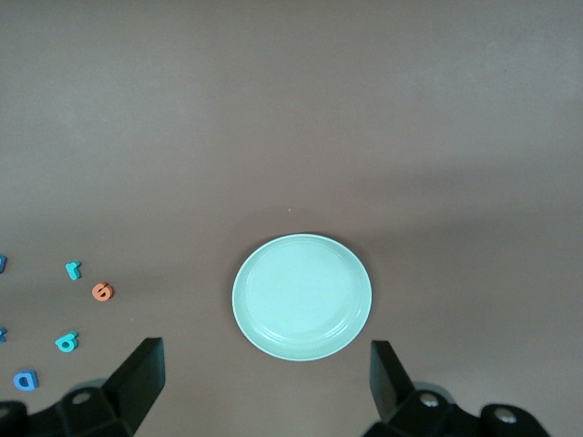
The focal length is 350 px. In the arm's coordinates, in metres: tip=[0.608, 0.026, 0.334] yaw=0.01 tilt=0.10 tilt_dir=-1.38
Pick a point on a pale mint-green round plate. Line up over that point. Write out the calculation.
Pale mint-green round plate: at (302, 293)
Going straight down, the gripper lands at: (278, 211)
Offset right in the image ≈ 0.033 m
Offset up in the image ≈ -0.123 m
Image right, in the arm's axes = (cos(yaw), sin(yaw)) = (cos(0.01), sin(0.01)) = (1.000, 0.010)
Image up, in the arm's axes = (-sin(yaw), cos(yaw)) = (-0.010, 1.000)
Move = offset right · image right + offset up · image up = 0.033 · (1.000, 0.010) + (-0.123) · (-0.010, 1.000) = (0.034, -0.123) m
Target = tip + move = (0.608, 0.026) + (0.034, -0.123) = (0.642, -0.097) m
Length of the move = √(0.034² + (-0.123)²) = 0.128 m
Lined up before the move (within 0.02 m)? 0.128 ≥ 0.02, so no
